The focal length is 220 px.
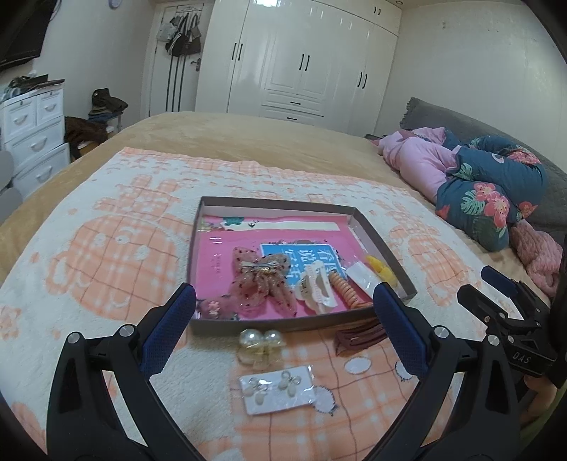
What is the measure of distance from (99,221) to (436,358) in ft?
1.436

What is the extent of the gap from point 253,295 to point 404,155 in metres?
0.968

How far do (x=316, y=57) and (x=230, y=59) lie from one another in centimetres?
101.0

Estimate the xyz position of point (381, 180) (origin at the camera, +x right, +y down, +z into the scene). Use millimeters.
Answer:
(395, -181, 803)

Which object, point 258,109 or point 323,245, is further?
point 258,109

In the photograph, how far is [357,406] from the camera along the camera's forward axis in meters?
0.154

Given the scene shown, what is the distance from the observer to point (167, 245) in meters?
0.287

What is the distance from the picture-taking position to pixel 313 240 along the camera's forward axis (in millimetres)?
375

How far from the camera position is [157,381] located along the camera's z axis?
0.138m

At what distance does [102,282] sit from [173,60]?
3299 mm

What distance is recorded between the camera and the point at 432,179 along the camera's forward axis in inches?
28.60

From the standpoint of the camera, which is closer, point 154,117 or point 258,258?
point 258,258

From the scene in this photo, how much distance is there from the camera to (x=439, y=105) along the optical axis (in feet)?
4.999

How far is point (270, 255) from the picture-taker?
0.298 metres

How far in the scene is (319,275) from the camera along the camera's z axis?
0.898 ft

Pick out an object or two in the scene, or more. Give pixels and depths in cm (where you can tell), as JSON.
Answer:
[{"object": "yellow clip", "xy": [381, 271], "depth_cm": 30.2}, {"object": "orange coil tie", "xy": [345, 288]}, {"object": "pearl clip", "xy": [260, 342], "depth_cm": 18.4}, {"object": "pink bow clip", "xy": [264, 283], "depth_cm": 24.5}, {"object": "earring card", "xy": [274, 389], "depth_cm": 15.5}, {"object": "shallow brown box", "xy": [276, 205], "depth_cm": 39.1}]

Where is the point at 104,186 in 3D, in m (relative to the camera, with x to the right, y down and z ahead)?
(-0.398, -0.087, 0.361)

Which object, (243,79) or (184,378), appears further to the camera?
(243,79)
